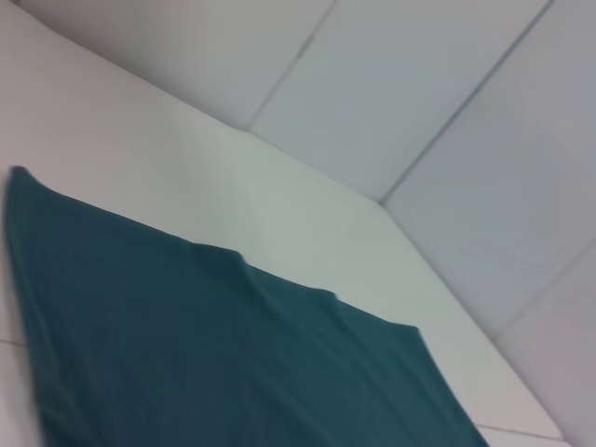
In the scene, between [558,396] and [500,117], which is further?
[500,117]

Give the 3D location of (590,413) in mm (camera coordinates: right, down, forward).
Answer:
(441, 276, 845)

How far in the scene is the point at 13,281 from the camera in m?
0.371

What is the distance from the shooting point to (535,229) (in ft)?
3.240

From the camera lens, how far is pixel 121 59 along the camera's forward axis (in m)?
0.851

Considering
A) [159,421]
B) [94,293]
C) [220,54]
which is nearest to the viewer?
[159,421]

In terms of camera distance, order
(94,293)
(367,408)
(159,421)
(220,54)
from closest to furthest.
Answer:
(159,421), (94,293), (367,408), (220,54)

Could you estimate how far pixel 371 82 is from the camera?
40.96 inches

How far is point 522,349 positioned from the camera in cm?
94.6

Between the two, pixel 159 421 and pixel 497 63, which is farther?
pixel 497 63

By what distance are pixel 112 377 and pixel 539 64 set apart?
100.0cm

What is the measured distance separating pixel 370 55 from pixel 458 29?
0.179 meters

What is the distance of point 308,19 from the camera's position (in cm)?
92.0

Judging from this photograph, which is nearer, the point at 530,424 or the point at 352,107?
the point at 530,424

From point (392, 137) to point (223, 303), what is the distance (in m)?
0.728

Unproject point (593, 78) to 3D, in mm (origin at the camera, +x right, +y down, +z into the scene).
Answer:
(521, -257, 989)

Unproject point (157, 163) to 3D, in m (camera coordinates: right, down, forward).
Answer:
(-0.156, -0.074, 0.661)

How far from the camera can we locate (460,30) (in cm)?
104.3

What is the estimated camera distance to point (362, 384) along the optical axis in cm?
56.2

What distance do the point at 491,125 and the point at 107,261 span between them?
2.877 ft

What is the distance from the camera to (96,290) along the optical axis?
0.414 m

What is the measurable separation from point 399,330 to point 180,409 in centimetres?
41.0

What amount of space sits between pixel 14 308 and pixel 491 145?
949mm
